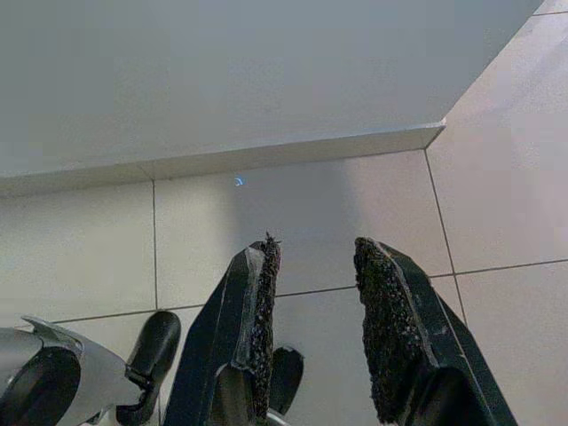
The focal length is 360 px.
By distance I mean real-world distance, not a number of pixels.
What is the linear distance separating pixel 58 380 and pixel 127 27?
0.351 metres

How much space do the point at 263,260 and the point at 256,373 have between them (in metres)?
0.030

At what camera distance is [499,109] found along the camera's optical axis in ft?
2.662

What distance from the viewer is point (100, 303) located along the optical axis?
66.8 centimetres

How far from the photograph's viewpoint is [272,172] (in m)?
0.756

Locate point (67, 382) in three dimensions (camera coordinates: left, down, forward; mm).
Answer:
(199, 163, 325)

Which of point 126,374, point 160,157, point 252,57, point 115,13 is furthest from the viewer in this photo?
point 160,157

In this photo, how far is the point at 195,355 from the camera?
0.069 metres

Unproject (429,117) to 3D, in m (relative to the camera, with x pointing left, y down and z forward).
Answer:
(-0.264, -0.160, 0.667)

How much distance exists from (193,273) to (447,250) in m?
0.501

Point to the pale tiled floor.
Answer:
(337, 204)

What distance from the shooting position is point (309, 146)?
700 millimetres

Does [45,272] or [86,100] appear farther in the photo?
[45,272]

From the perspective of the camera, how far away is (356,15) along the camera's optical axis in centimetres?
40.7

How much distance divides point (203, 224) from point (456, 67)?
514 mm

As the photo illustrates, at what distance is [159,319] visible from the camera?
2.168 feet

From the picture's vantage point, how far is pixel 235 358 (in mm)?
67

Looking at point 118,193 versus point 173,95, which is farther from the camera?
point 118,193
